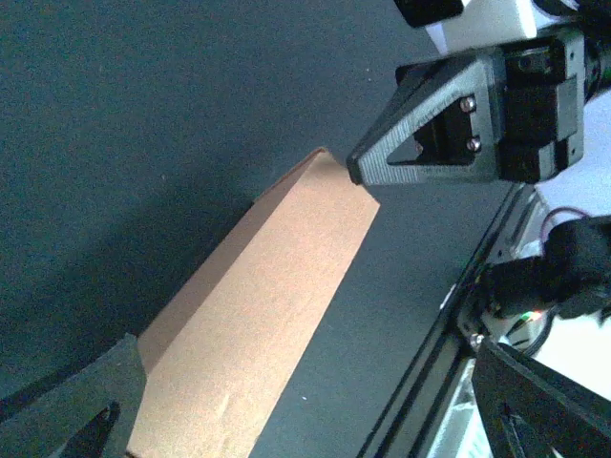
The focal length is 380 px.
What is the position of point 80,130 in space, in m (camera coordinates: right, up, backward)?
(-0.143, 0.064, -0.234)

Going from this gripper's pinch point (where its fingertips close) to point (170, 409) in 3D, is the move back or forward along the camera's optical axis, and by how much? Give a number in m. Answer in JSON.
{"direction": "forward", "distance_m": 0.041}

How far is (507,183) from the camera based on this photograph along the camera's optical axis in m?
0.610

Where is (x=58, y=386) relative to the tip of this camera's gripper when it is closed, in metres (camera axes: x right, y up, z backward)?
(-0.045, 0.006, 0.030)

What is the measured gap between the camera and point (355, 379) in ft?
1.012

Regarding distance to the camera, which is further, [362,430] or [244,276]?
[362,430]

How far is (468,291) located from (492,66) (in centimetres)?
30.8

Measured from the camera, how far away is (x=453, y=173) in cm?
19.6

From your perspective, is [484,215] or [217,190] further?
[484,215]

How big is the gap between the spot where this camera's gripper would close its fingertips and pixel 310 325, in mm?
87

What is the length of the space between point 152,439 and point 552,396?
12.5 centimetres

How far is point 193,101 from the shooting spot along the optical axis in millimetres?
291

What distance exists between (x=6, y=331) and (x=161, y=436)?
0.115 metres

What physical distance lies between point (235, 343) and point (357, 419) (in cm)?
18.8

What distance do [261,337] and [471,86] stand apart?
155mm

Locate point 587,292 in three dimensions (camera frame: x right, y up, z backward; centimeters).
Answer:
(26.2, -5.6, -34.4)

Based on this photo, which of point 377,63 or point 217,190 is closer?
point 217,190

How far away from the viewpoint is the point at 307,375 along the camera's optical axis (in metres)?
0.283

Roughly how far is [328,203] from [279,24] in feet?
0.858

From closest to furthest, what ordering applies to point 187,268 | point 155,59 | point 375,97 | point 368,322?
point 187,268, point 155,59, point 368,322, point 375,97

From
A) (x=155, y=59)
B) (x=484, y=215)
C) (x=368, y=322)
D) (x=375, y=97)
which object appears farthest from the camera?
(x=484, y=215)

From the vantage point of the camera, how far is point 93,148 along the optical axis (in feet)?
0.775

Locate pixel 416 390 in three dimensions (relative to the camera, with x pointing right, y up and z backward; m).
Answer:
(0.103, -0.148, -0.348)

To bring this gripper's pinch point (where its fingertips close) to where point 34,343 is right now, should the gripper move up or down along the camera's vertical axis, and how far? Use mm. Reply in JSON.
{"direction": "down", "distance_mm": 25}

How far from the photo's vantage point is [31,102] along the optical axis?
222 millimetres

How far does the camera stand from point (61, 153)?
224 mm

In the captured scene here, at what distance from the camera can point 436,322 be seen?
0.395 meters
